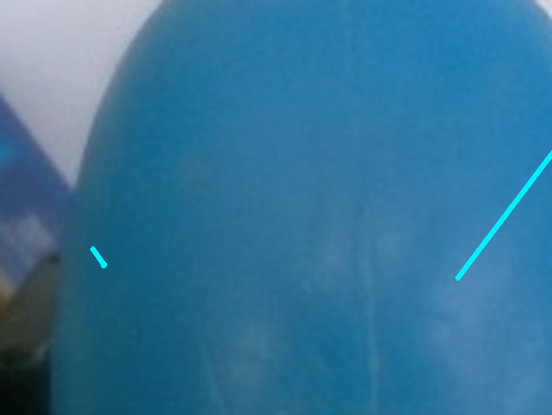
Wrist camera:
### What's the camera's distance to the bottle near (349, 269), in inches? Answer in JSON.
{"value_in": 2.6}

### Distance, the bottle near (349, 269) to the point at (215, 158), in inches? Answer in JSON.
{"value_in": 0.7}

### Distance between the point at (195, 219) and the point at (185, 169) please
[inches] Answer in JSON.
{"value_in": 0.2}

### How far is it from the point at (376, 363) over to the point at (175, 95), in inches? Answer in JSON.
{"value_in": 1.3}

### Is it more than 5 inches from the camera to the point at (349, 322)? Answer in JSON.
{"value": false}

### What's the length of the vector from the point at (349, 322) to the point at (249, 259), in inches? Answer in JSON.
{"value_in": 0.4}

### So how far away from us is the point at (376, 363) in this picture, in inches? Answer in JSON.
{"value_in": 2.5}

